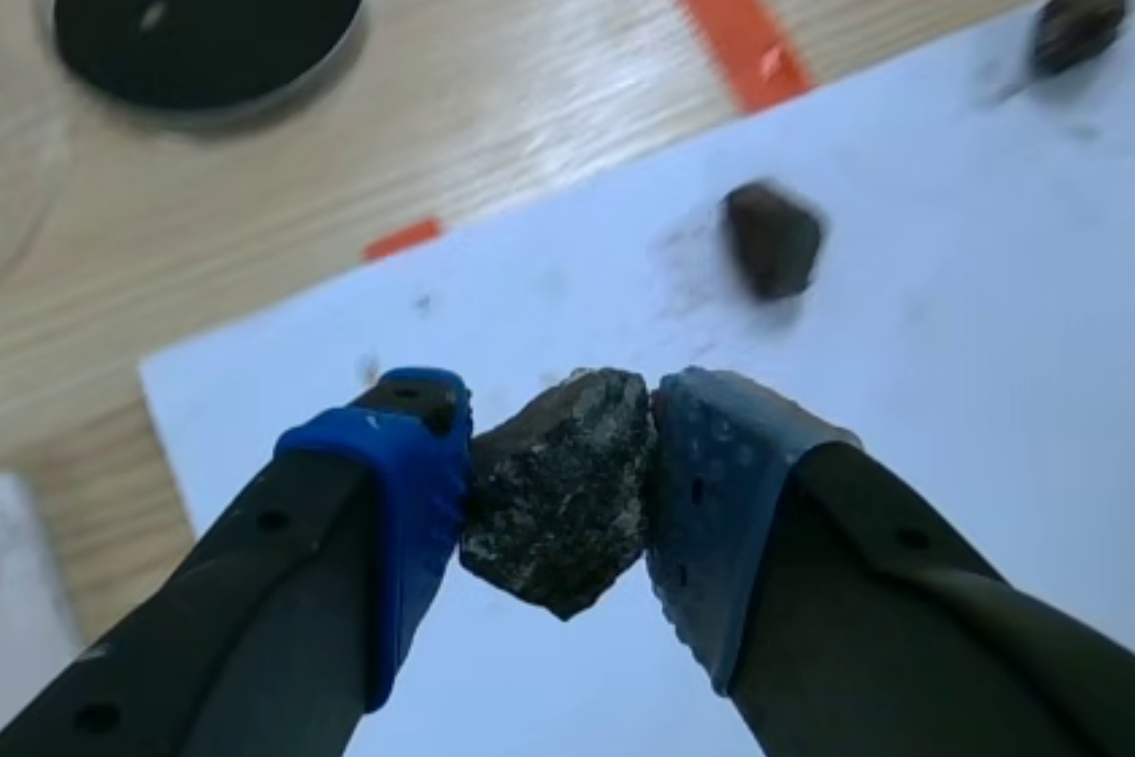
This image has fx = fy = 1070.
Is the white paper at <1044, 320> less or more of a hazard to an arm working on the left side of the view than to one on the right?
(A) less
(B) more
A

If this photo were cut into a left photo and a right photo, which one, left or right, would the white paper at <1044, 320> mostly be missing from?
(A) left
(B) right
A

